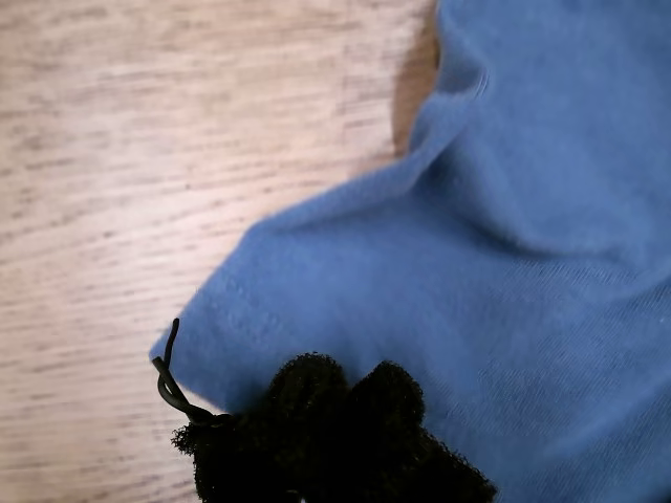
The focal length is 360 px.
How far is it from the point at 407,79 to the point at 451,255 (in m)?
0.05

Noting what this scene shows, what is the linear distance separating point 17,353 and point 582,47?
0.16 meters

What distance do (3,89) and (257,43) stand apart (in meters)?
0.06

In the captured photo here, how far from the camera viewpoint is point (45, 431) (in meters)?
0.08

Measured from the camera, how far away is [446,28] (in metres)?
0.08

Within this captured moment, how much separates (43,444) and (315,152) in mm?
94

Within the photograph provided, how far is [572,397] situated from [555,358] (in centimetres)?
1.0

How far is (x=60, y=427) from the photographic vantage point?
0.277 feet

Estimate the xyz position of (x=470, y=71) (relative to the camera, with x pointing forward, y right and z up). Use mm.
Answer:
(77, 28, 37)

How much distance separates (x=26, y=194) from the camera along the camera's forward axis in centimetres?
8.6

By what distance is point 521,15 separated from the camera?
0.09 metres

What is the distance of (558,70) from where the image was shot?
0.09m

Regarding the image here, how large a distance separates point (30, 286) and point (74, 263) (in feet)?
0.04

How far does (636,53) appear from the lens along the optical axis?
0.10 metres

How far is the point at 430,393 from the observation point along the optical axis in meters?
0.08

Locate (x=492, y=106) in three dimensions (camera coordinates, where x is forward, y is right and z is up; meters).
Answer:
(0.092, 0.039, 0.035)

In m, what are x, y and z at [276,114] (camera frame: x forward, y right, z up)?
(0.090, -0.015, 0.033)

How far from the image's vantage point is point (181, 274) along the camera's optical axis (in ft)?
0.29
